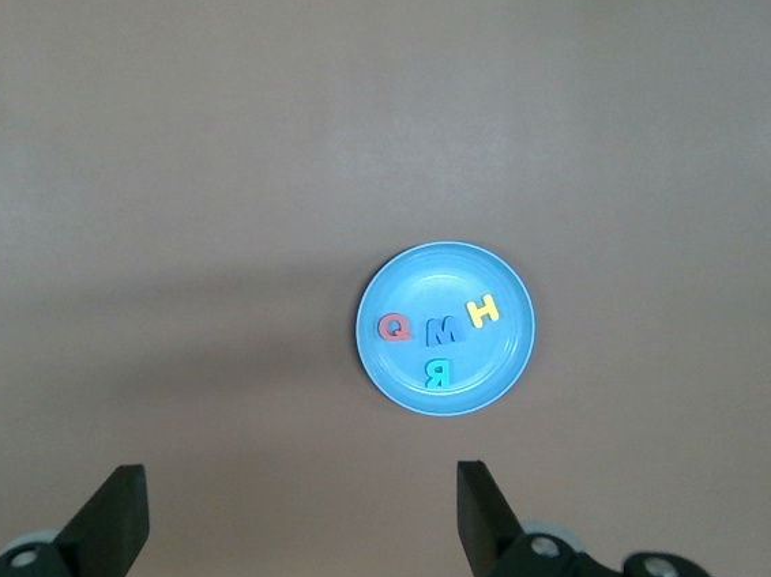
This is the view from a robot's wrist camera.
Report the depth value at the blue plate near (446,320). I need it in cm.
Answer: The depth is 59.8 cm.
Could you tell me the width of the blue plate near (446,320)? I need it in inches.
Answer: Maybe 7.7 in.
